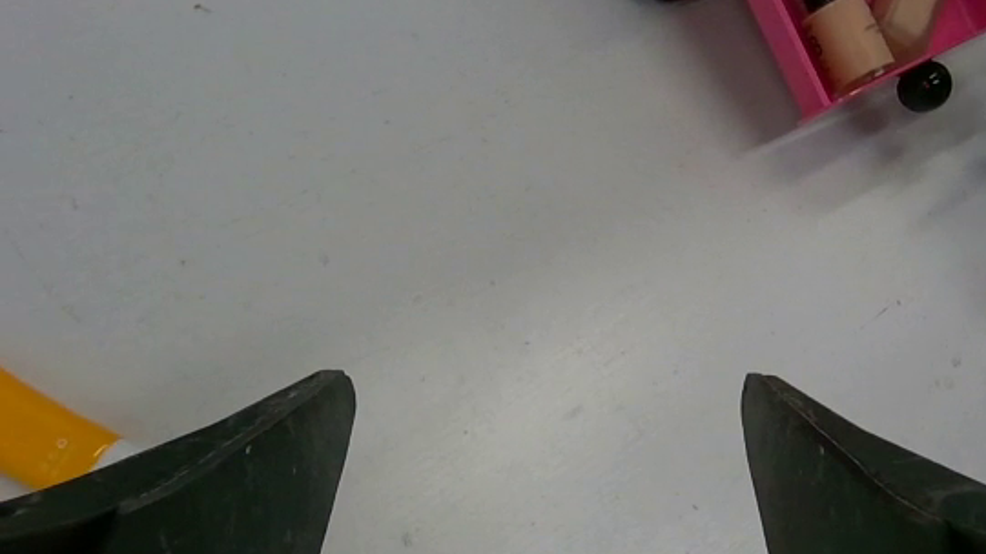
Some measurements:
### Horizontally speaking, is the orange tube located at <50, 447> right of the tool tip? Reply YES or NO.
NO.

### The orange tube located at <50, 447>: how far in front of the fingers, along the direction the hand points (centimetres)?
About 6.5 cm.

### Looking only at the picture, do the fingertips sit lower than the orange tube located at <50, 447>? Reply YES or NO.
NO.

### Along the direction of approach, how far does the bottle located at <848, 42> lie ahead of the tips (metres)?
About 0.294 m.

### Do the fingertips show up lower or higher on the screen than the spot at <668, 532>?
Higher.

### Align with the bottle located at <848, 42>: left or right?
Right.

